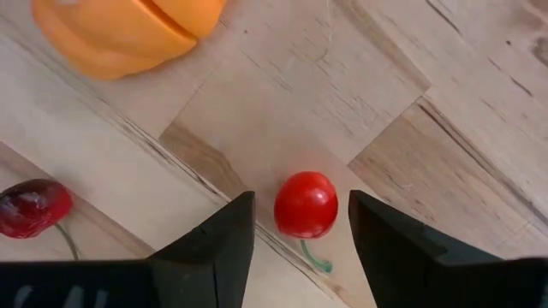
Question: Work out how far the small red cherry is from the camera's viewpoint. I need it in cm. Digits only.
Answer: 9.7

